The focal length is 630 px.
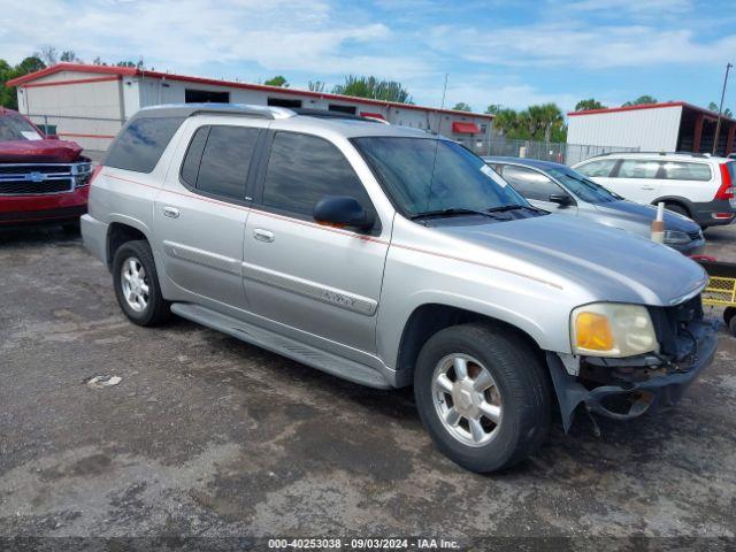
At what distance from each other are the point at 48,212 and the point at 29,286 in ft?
8.08

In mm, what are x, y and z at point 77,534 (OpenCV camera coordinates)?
(-1275, 1134, 2758)

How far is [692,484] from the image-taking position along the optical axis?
334 cm

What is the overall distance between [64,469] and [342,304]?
1.72m

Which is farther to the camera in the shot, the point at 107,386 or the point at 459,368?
the point at 107,386

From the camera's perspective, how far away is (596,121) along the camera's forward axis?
117 ft

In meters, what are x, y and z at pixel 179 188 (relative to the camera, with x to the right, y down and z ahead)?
(-1.46, -0.68, 4.87)

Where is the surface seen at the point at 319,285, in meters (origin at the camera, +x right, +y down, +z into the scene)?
(-0.30, 0.06, 3.84)

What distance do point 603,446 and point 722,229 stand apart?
41.6 ft

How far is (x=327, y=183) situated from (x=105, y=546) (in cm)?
234

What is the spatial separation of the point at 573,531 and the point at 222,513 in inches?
64.0

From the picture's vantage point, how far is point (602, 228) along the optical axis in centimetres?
409

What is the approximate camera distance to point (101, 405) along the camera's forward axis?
402 centimetres

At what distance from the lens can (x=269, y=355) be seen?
4.96 metres

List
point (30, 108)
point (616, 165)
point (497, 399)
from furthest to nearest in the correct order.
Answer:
point (30, 108)
point (616, 165)
point (497, 399)

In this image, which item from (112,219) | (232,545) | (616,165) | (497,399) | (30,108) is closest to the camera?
(232,545)

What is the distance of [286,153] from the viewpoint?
424cm

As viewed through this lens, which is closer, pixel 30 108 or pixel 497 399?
pixel 497 399

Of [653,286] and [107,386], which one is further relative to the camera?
[107,386]

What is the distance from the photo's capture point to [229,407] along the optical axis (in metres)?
4.02

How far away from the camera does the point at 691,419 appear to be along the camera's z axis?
4.12 metres

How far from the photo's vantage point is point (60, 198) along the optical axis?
905cm

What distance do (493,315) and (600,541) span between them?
112 cm
